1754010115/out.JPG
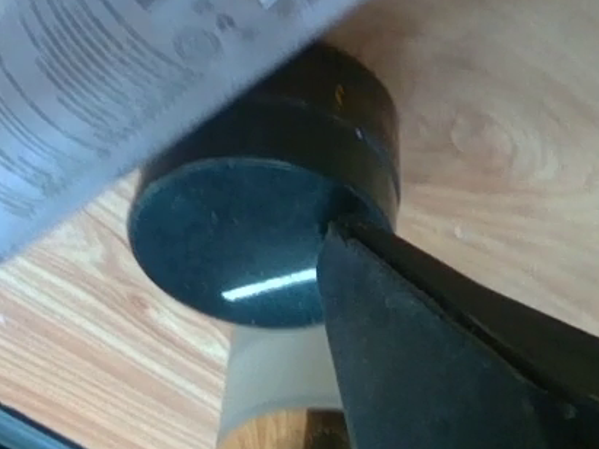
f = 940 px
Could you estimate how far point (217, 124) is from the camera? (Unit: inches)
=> I'd say 5.9 inches.
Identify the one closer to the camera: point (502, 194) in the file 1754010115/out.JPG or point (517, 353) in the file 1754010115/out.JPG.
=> Point (517, 353) in the file 1754010115/out.JPG sits closer.
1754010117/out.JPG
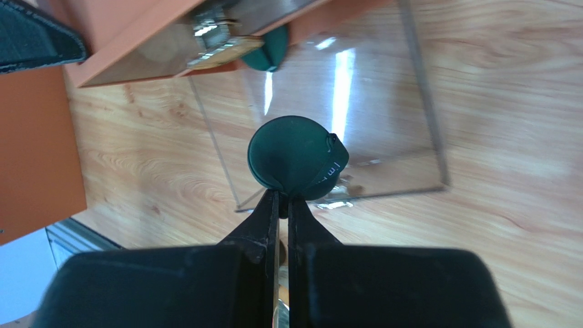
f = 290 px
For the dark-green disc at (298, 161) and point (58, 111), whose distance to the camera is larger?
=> My answer is point (58, 111).
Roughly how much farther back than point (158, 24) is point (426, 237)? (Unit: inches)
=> 5.0 inches, approximately.
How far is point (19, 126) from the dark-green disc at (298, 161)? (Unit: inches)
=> Roughly 18.5 inches.
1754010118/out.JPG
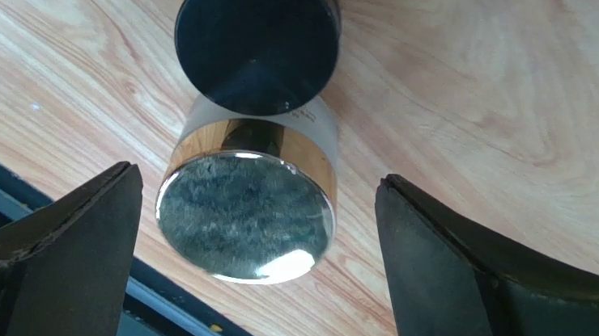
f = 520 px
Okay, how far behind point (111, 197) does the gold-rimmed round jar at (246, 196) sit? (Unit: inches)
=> Looks like 1.3 inches.
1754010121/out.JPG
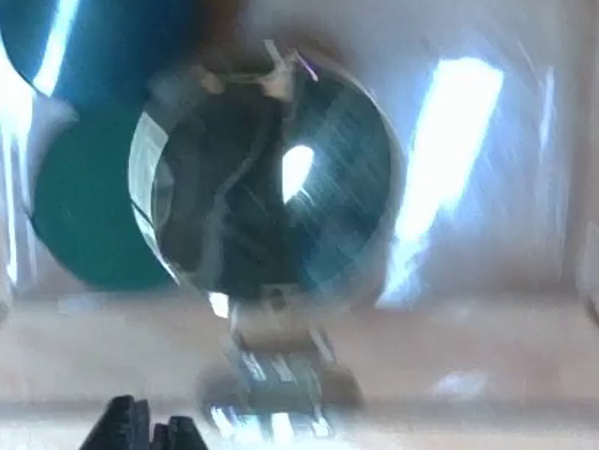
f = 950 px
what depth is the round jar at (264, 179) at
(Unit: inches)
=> The camera is 7.7 inches from the round jar at (264, 179).
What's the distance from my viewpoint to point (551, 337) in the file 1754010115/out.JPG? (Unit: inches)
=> Point (551, 337) in the file 1754010115/out.JPG sits about 4.0 inches away.
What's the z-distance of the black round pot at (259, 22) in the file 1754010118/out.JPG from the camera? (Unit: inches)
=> Looks like 5.2 inches.
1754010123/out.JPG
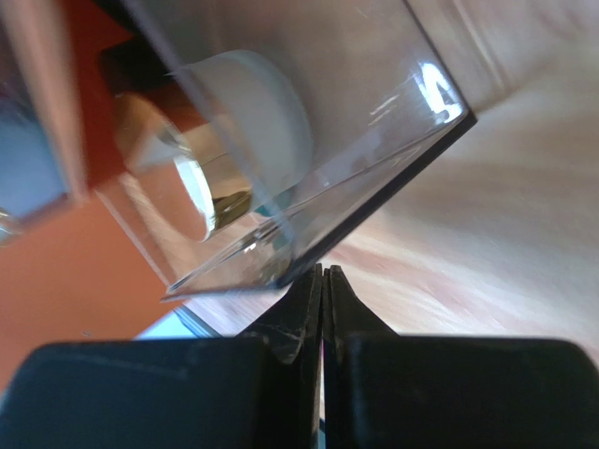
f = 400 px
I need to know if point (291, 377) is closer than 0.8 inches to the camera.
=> Nope
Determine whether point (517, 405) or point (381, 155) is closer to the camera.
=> Point (517, 405) is the nearer one.
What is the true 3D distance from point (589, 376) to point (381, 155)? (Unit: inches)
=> I'd say 4.2 inches.
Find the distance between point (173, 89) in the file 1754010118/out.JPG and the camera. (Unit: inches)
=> 7.3 inches.
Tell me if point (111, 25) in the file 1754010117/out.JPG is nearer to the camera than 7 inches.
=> Yep
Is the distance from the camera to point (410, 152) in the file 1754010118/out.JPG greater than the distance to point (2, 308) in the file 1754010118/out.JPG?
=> Yep
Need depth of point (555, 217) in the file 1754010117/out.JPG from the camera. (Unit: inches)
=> Close to 7.7 inches.
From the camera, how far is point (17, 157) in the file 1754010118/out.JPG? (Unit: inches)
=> I'd estimate 8.3 inches.
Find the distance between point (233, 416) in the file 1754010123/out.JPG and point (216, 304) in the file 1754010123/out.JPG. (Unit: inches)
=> Around 18.9 inches.
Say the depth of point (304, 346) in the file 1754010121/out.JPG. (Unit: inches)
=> 10.3 inches, roughly.
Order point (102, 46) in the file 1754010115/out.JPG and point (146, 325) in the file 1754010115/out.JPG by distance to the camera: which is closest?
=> Pretty sure it's point (102, 46) in the file 1754010115/out.JPG.
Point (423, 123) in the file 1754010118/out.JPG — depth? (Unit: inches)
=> About 7.4 inches.
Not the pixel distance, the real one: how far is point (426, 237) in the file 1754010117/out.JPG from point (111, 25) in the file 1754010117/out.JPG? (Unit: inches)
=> Approximately 10.1 inches.
